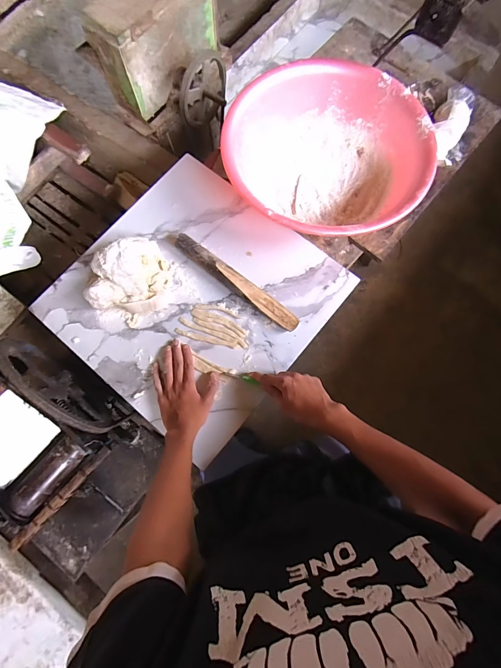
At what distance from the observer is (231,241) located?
0.716 metres

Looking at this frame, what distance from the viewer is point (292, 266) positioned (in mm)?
702

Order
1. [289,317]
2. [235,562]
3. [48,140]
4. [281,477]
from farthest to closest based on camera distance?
[48,140] → [289,317] → [281,477] → [235,562]

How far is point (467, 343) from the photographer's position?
63.36 inches

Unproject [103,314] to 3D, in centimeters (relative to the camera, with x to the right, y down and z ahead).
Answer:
(-30.1, -4.0, 67.5)

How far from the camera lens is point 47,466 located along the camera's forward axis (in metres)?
0.590

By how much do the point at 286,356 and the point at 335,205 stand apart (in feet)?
1.186

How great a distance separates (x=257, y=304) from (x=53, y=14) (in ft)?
4.952

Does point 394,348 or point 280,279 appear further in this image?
point 394,348

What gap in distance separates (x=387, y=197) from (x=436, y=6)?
0.300 m

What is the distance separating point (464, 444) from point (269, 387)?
1.357 m

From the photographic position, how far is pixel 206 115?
3.530 feet

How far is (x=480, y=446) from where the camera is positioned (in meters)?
1.487

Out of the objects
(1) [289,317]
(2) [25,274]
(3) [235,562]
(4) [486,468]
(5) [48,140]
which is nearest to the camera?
(3) [235,562]

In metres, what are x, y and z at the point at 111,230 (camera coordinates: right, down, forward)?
(-0.304, -0.225, 0.718)

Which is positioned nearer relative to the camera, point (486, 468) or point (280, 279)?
point (280, 279)

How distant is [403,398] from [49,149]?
5.559 feet

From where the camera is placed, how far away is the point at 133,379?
25.44 inches

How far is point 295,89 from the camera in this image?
0.742 m

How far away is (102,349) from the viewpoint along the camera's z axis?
660mm

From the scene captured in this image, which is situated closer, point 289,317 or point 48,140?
point 289,317

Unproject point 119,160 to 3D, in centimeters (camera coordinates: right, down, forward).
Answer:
(-43.3, -57.5, 109.2)

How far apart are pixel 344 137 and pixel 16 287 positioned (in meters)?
1.046
